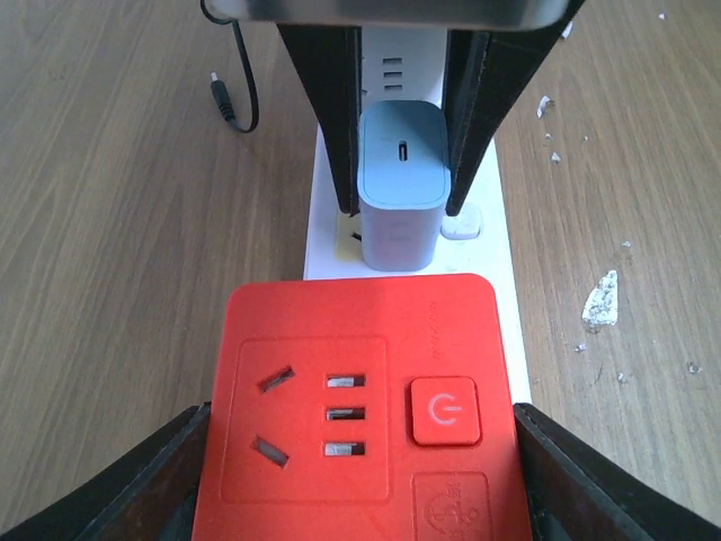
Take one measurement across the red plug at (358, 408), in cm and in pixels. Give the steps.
Physical span ≈ 5.8 cm
Edge pixels: (211, 408), (512, 408)
Span in pixels = 512 − 211 = 301 px
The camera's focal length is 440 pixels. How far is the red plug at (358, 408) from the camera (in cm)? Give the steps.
Distance = focal length × physical span / span in pixels = 440 × 5.8 / 301 = 8.5 cm
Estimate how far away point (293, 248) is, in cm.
20.6
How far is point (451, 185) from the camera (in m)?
0.137
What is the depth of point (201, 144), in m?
0.240
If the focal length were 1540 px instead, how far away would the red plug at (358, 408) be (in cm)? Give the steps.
Distance = focal length × physical span / span in pixels = 1540 × 5.8 / 301 = 29.7 cm
